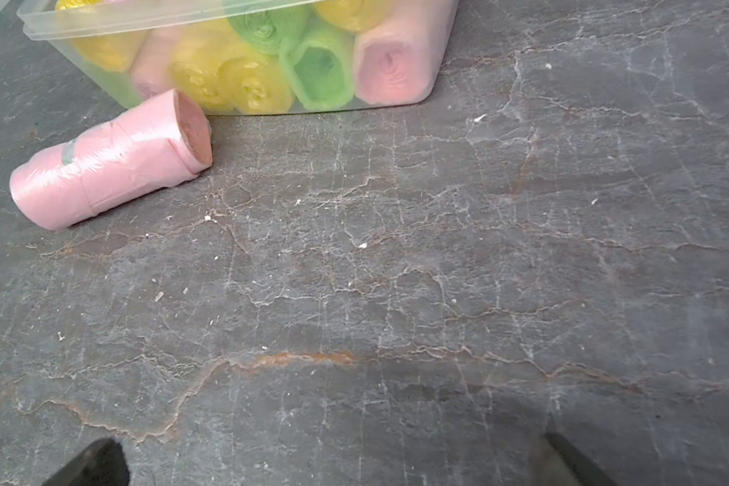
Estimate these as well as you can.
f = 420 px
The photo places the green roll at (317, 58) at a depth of 24.0 centimetres.
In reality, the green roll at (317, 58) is 4.3 centimetres wide.
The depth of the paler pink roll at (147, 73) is 29.8 centimetres.
